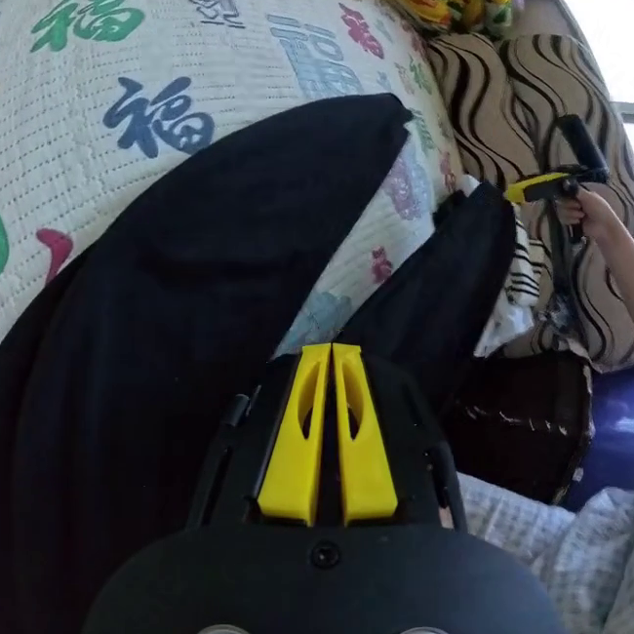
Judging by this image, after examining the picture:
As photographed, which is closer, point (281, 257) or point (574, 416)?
point (281, 257)

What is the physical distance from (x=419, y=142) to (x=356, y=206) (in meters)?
0.280

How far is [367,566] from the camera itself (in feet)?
0.127

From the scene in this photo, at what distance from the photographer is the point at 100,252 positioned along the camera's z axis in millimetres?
119

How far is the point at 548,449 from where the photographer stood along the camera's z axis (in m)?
0.447

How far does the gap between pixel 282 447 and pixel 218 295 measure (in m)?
0.124

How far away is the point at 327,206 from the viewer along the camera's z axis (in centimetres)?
23.7

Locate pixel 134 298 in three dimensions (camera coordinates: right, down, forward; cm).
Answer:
(-10.2, -1.2, 13.4)

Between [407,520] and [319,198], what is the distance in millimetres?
235

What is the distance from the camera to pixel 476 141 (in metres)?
0.557

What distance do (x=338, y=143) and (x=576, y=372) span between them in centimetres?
82.9

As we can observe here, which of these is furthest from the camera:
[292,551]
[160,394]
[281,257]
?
[281,257]

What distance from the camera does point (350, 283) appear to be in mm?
271

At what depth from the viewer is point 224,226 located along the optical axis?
168 mm

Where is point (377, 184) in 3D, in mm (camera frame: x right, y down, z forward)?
(69, -154, 295)

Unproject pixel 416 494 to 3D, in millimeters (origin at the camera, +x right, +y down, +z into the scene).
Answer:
(25, 45, 57)

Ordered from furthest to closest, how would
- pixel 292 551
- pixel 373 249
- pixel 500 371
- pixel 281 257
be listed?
pixel 500 371 > pixel 373 249 > pixel 281 257 > pixel 292 551

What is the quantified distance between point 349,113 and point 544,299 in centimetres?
74.9

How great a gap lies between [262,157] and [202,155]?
48mm

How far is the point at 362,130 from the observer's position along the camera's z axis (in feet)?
0.875

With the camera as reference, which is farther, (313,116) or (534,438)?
(534,438)

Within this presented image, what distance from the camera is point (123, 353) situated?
13.0 centimetres

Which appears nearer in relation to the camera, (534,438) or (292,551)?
(292,551)
